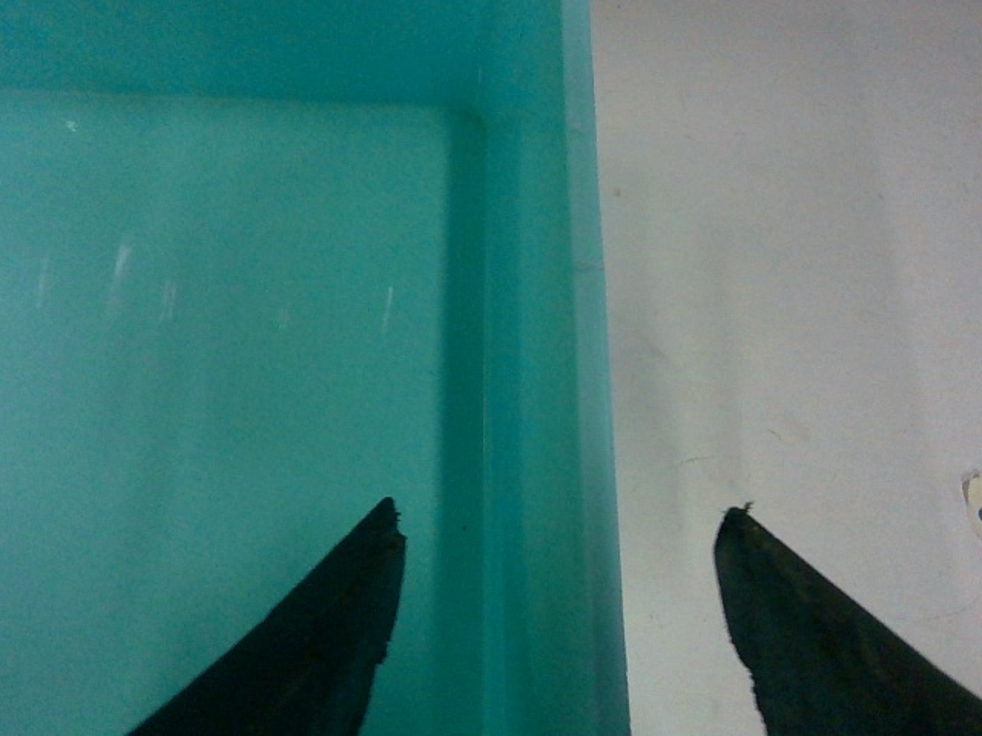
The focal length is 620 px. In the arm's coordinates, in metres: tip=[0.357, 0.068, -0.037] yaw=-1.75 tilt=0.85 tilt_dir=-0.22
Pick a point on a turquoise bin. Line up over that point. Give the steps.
Turquoise bin: at (301, 267)
Spot straight below the gripper: (556, 519)
Error right in the image ≈ -0.067 m
Error up in the image ≈ 0.078 m
Image right, in the arm's axes = (cos(yaw), sin(yaw)) = (cos(-1.75), sin(-1.75)) = (-0.178, -0.984)
Image up, in the arm's axes = (-sin(yaw), cos(yaw)) = (0.984, -0.178)
Move = error right * image right + error up * image up = -0.067 * (-0.178, -0.984) + 0.078 * (0.984, -0.178) = (0.089, 0.052) m
New position = tip + move = (0.357, 0.068) + (0.089, 0.052) = (0.446, 0.120) m
Length of the move = sqrt(0.089^2 + 0.052^2) = 0.103 m
Already lined up (within 0.02 m)? 0.103 >= 0.02, so no
